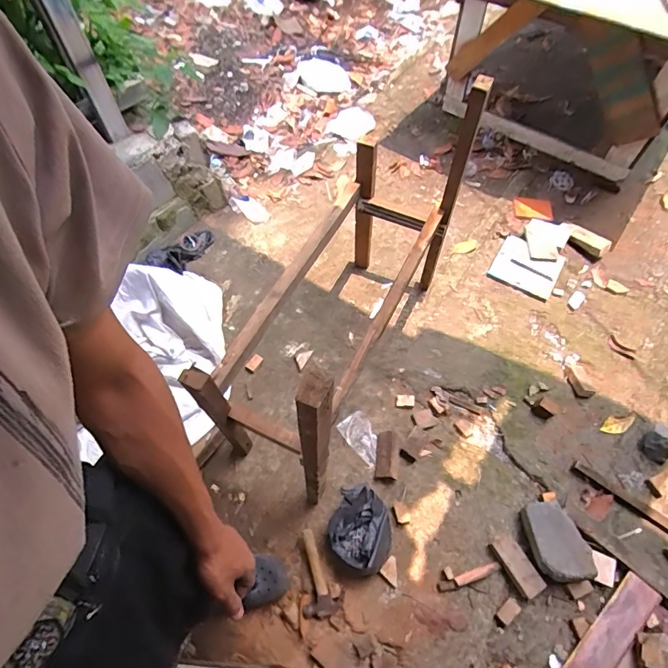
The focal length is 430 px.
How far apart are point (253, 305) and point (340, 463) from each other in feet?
2.435

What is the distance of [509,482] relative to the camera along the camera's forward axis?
4.345ft

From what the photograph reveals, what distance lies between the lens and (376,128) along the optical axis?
2.323m

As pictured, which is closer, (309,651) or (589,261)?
(309,651)

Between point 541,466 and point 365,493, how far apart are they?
584 mm

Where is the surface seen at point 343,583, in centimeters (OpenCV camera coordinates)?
(2.7, 68.8, 118.9)

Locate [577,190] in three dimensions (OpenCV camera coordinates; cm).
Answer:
(117.2, -68.9, 207.3)

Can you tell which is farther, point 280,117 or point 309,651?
point 280,117

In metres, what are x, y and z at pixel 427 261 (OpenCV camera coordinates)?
(0.362, -0.282, 1.667)

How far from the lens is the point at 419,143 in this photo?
2172mm

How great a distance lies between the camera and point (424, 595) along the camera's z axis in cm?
117.5

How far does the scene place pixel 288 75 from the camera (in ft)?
7.642

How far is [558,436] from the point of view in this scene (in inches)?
55.90

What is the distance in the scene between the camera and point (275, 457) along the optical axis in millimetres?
1370

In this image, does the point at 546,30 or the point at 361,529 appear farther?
the point at 546,30

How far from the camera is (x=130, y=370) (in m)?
0.390

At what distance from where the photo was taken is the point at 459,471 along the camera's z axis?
4.455ft

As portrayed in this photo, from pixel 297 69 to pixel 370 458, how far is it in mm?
2101

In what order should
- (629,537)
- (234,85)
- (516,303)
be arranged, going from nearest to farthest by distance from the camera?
1. (629,537)
2. (516,303)
3. (234,85)

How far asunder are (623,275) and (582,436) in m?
0.815

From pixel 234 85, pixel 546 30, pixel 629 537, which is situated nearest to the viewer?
pixel 629 537

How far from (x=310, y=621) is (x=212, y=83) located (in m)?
2.434

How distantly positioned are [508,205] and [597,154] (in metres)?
0.608
